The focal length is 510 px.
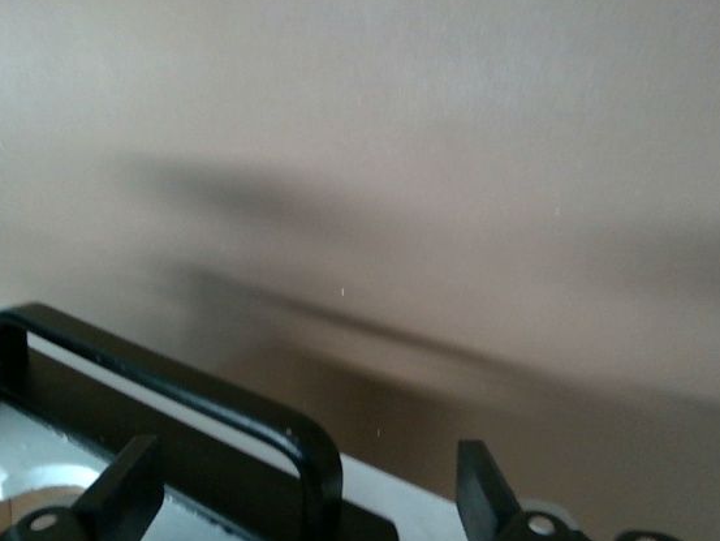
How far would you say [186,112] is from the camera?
0.330 metres

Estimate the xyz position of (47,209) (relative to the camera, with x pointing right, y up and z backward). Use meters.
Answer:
(-0.267, 0.052, -0.420)

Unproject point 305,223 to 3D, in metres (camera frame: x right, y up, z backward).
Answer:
(-0.033, 0.029, -0.306)

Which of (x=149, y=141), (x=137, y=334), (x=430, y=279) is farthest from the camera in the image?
(x=137, y=334)

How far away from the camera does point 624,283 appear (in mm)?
235

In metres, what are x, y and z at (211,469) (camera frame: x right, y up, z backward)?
(-0.054, -0.072, -0.182)

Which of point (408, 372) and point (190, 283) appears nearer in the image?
point (408, 372)

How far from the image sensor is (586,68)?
223 mm

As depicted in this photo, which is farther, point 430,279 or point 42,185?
point 42,185

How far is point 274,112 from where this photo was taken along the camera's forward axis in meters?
0.300

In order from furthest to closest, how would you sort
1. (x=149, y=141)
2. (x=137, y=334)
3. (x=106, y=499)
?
(x=137, y=334) → (x=149, y=141) → (x=106, y=499)

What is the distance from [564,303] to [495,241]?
0.045 metres

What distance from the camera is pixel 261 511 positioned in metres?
0.166

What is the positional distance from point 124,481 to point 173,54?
287 mm

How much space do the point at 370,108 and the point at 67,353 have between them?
0.684 ft

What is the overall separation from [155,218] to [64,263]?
0.127 metres

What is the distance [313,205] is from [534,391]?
16.1 cm

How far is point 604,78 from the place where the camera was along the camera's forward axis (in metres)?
0.221

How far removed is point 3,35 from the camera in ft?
1.312

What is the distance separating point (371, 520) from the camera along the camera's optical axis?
16.7 cm

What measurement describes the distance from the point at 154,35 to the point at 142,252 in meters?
0.153

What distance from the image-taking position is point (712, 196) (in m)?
0.213

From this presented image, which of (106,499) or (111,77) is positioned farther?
(111,77)
